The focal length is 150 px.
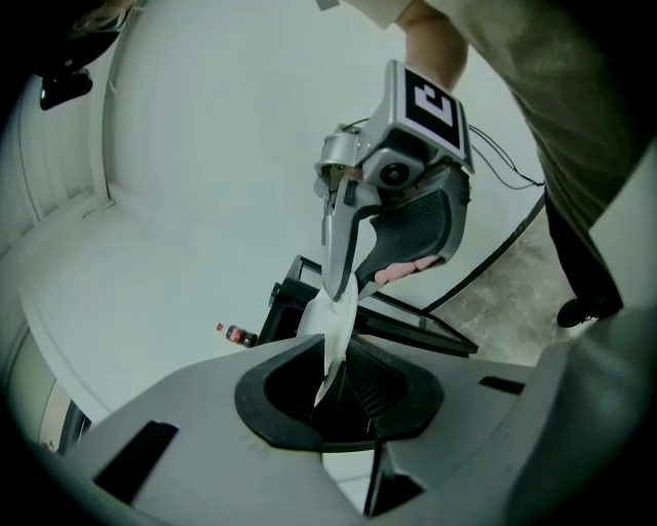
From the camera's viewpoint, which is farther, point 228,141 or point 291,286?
point 228,141

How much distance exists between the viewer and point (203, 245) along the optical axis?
29.57 inches

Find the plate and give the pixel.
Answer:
(334, 330)

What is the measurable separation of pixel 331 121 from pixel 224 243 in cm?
77.6

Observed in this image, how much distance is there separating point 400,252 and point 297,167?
0.579 meters

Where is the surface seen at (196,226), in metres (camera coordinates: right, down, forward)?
(-0.749, -0.196, 0.690)

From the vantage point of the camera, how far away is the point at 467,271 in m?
0.751

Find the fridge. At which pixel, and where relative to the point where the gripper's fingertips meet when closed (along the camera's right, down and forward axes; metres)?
(293, 299), offset (-0.105, 0.041, 0.266)

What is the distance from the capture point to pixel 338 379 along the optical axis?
54.4cm

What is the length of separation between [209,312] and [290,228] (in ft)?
1.834

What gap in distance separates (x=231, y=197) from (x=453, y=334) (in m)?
1.401

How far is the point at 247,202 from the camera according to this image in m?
0.616

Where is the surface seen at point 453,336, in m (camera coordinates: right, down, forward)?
(0.722, 0.446, 0.735)

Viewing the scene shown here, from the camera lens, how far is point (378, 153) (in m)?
0.072

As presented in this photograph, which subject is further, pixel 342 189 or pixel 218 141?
pixel 218 141

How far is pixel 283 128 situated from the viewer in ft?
1.478

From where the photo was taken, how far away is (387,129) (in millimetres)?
59

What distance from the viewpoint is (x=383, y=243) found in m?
0.132
